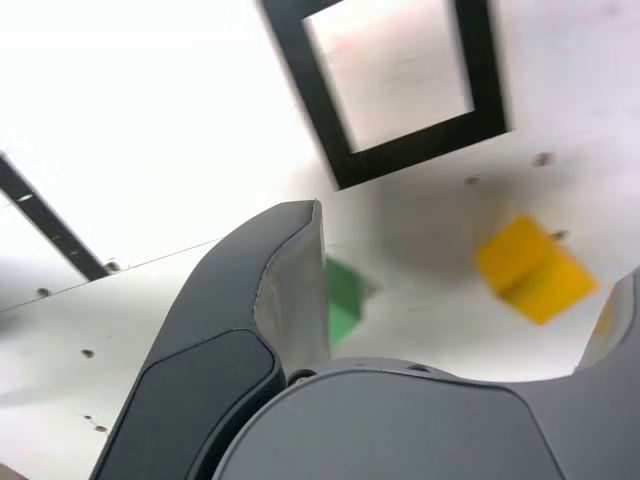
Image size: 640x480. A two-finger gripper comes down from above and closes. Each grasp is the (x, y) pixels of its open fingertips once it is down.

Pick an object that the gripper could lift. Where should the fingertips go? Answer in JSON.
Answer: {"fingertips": [[467, 292], [591, 229]]}

